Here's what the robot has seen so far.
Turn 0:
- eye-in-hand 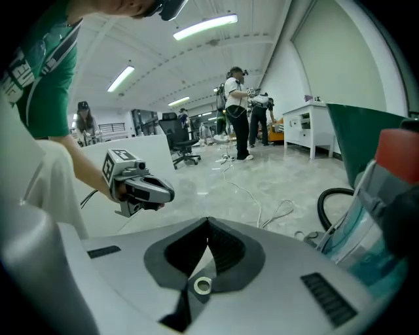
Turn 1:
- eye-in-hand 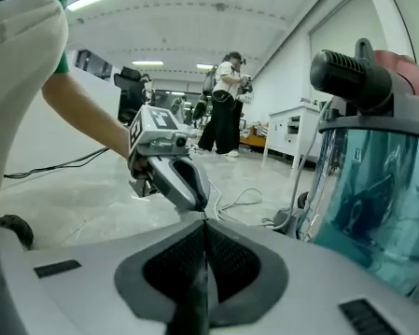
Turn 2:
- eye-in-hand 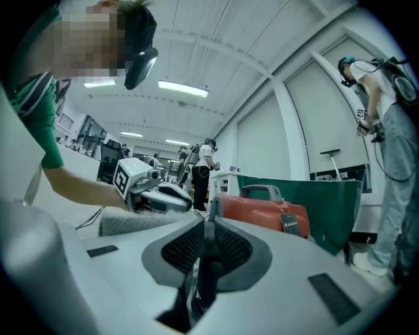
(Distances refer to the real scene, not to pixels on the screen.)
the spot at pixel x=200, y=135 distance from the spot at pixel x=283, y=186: 4.56m
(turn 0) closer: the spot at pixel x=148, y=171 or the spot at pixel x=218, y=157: the spot at pixel x=148, y=171
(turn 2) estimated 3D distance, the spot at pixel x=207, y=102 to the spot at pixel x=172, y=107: 1.06m
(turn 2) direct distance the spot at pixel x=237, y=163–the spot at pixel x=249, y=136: 0.78m
